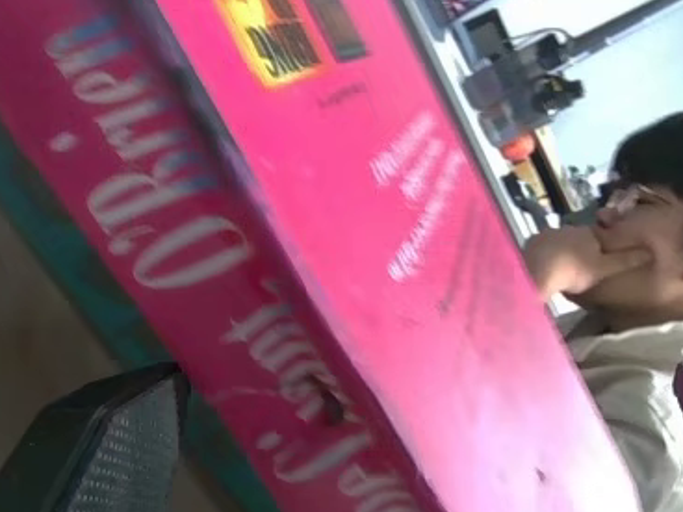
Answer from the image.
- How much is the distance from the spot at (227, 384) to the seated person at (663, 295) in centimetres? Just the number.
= 81.1
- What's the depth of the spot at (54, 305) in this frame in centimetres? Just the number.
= 13.0
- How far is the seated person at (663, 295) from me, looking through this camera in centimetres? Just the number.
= 81.4
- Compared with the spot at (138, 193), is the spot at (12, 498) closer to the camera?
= yes
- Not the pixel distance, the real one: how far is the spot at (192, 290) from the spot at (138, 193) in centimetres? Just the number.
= 1.3
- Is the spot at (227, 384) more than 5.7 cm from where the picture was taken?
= yes
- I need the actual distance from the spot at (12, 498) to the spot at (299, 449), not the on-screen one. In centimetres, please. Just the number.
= 4.1
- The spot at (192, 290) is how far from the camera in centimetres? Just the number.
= 9.3
